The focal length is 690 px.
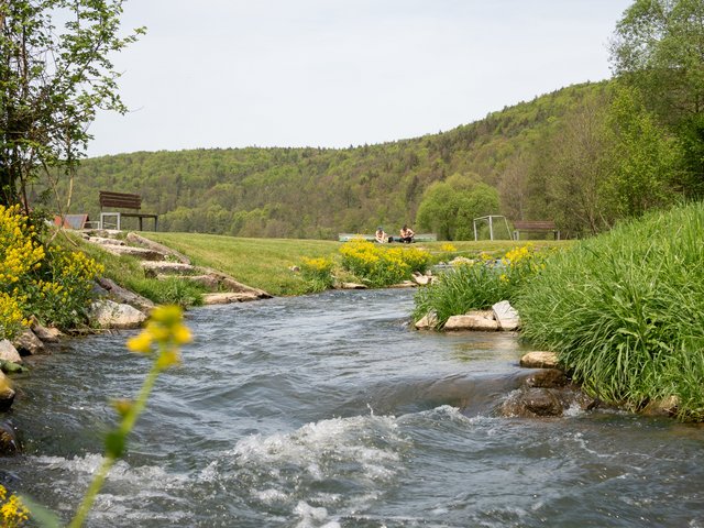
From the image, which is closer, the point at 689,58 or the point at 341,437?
the point at 341,437

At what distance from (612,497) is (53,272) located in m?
8.46

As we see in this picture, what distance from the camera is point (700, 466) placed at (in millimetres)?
4309

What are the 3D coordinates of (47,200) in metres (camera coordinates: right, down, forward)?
(-4.89, -1.02, 11.16)

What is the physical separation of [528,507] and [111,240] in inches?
595

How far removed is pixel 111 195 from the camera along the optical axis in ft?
85.4

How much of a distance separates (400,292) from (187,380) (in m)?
11.2

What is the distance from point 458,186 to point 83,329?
205 ft

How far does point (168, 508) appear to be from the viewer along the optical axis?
3891 mm

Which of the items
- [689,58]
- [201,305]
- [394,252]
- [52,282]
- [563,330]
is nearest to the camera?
[563,330]

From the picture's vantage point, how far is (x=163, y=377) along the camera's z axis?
290 inches

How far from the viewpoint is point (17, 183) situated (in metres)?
11.9

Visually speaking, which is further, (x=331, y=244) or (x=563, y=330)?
(x=331, y=244)

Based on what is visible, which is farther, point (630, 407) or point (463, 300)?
point (463, 300)

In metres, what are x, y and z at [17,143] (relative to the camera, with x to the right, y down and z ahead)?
(-4.86, -1.75, 10.06)

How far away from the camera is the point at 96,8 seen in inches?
411

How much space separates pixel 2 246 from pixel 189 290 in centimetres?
605

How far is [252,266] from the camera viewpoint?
19.3 metres

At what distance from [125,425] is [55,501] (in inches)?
157

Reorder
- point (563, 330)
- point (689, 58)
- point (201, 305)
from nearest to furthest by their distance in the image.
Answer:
point (563, 330)
point (201, 305)
point (689, 58)

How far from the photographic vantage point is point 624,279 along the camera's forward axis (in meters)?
6.42

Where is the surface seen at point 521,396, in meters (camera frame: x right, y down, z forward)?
(1.48, 1.16, 6.05)

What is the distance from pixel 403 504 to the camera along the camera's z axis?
3.94 metres
